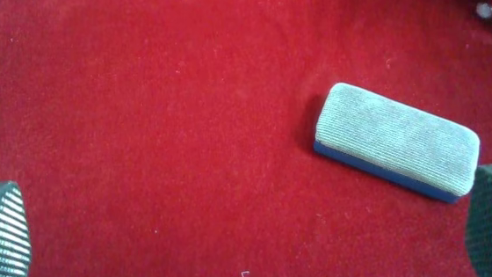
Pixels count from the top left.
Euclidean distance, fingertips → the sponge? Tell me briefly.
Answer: Looks like 29.2 centimetres.
